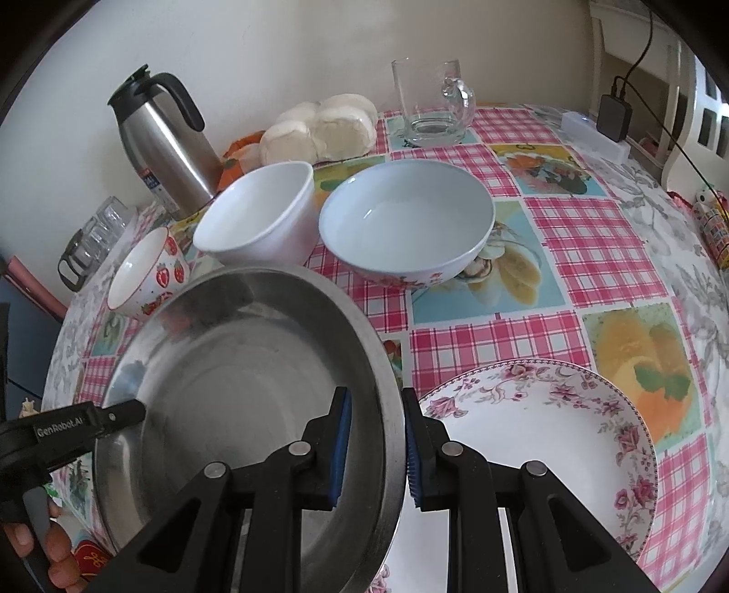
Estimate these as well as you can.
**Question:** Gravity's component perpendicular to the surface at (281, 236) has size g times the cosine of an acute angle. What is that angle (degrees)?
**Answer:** 78

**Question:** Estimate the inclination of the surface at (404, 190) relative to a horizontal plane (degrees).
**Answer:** 44

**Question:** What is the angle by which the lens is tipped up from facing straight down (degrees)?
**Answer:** 36

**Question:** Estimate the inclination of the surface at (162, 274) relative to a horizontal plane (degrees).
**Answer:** 78

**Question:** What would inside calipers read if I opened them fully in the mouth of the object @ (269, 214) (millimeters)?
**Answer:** 107

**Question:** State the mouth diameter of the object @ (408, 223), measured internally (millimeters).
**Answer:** 107

